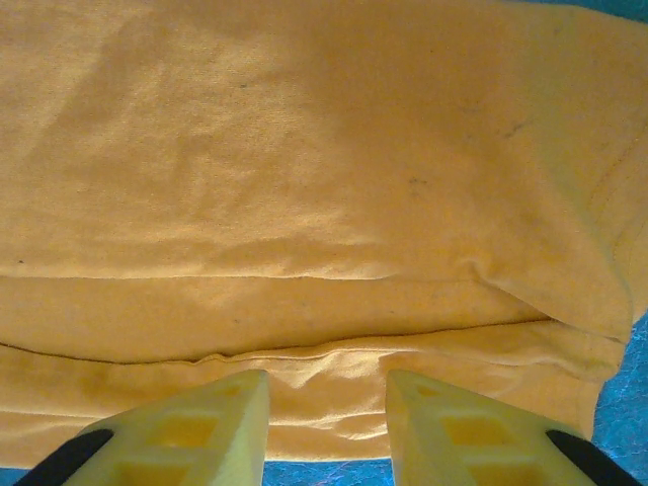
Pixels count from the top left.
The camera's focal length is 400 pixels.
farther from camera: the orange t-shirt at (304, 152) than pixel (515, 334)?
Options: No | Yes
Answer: No
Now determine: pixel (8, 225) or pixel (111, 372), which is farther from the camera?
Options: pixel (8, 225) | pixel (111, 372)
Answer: pixel (111, 372)
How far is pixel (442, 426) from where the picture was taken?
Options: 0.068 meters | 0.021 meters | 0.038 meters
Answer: 0.068 meters
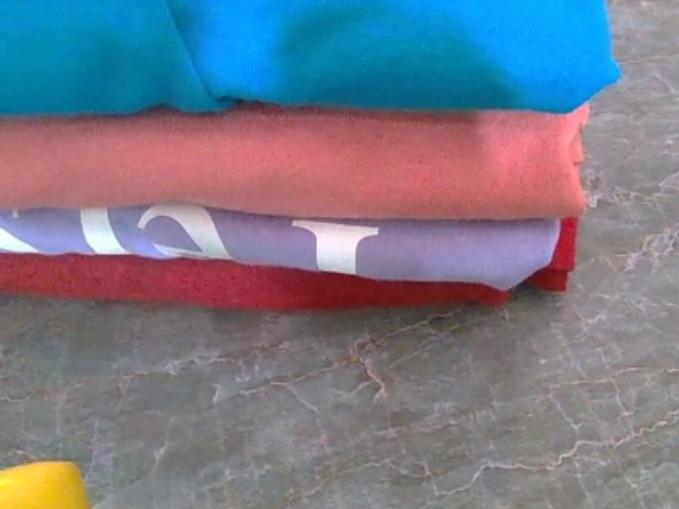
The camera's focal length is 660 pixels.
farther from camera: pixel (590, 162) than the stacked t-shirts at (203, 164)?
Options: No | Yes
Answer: Yes
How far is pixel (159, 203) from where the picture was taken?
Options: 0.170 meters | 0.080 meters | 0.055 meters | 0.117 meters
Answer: 0.170 meters
